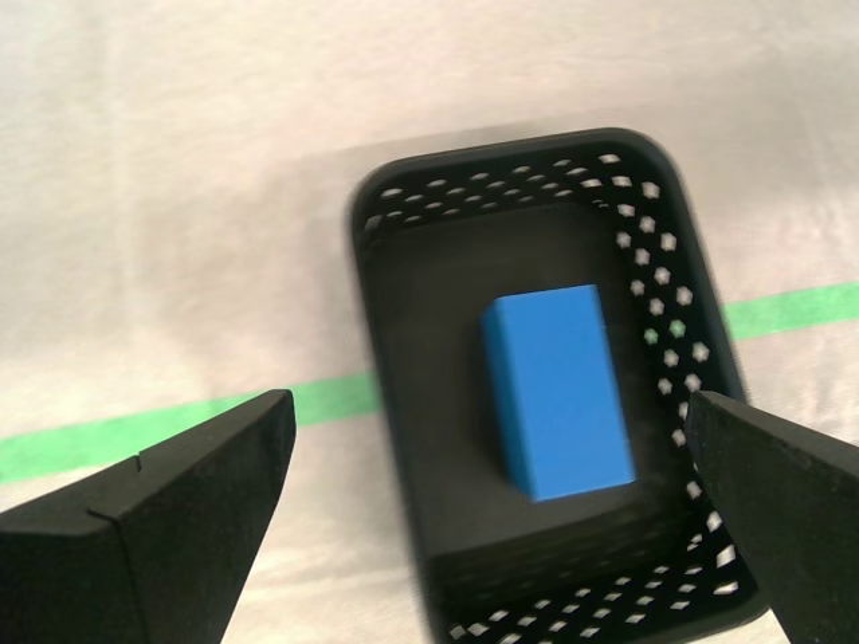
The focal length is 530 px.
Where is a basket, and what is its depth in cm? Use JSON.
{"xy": [636, 562], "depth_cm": 23.9}
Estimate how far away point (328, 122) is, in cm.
26.3
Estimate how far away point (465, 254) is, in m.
0.258
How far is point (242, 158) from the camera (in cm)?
25.6
